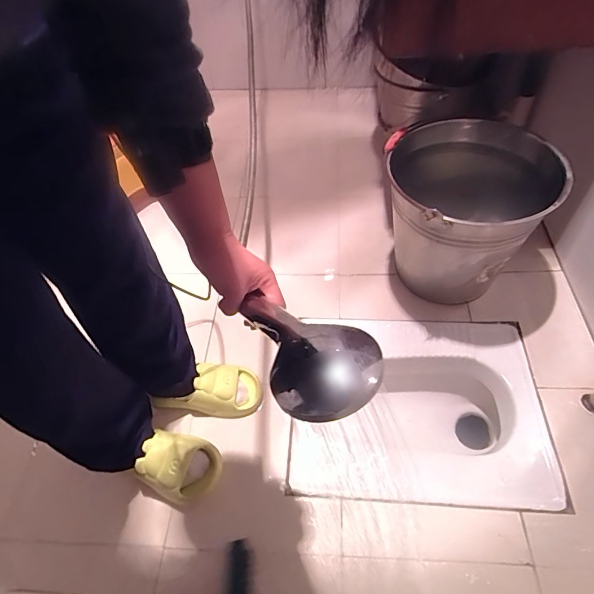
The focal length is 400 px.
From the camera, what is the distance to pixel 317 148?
4.689ft

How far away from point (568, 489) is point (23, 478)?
3.303 feet

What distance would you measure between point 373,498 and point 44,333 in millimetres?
596

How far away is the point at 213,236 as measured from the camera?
0.391 meters

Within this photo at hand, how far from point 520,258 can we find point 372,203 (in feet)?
1.428

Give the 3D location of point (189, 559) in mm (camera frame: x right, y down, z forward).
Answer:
(-182, 445, 681)

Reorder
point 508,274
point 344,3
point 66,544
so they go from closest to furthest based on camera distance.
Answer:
point 66,544, point 508,274, point 344,3

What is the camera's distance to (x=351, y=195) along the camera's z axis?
4.093 ft

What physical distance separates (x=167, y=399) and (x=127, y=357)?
0.716 feet

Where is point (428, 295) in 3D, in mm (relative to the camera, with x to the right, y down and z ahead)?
(327, -3, 983)

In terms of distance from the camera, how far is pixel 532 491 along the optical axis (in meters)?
0.703

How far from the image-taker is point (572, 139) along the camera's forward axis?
892mm

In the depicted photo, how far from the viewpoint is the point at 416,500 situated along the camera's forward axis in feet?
2.344

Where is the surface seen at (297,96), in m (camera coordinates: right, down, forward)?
(0.003, -0.812, 1.599)

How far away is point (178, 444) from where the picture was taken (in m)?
0.715

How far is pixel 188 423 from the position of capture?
0.828m

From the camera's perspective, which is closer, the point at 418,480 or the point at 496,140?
the point at 418,480

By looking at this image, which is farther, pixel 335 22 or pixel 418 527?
pixel 335 22

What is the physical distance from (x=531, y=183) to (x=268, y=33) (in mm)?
1202

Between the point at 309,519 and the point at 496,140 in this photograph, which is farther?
the point at 496,140

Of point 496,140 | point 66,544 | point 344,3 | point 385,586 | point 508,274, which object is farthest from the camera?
point 344,3

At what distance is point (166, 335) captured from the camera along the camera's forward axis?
71.1 centimetres

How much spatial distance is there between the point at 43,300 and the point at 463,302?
0.851m
